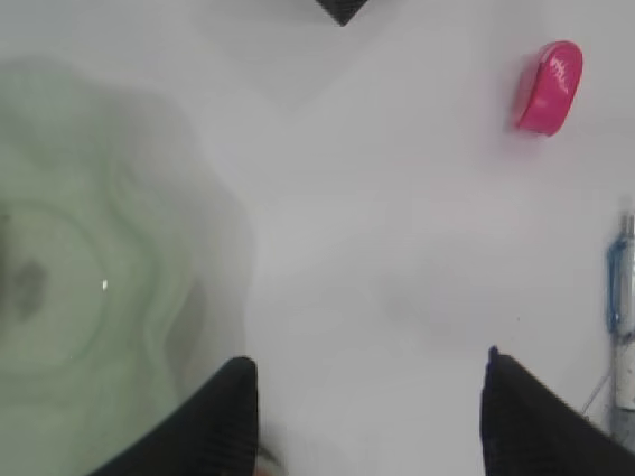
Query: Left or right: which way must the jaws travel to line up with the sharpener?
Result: Right
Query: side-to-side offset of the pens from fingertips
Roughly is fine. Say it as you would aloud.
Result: Right: thirteen centimetres
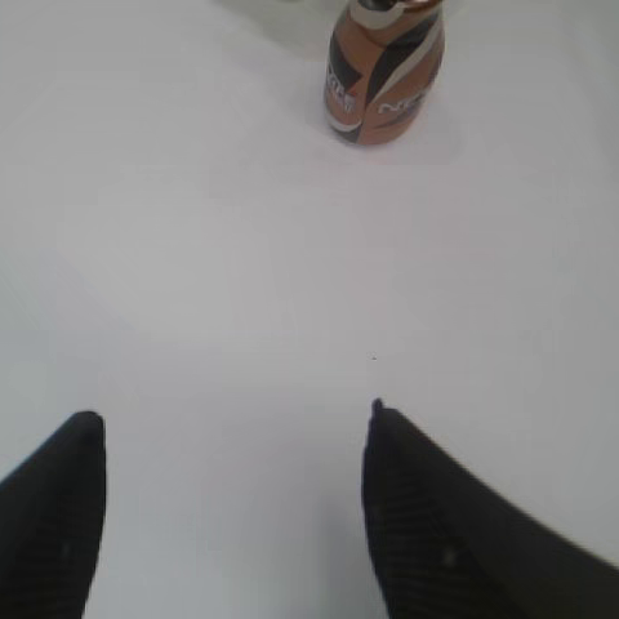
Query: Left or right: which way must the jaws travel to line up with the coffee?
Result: Right
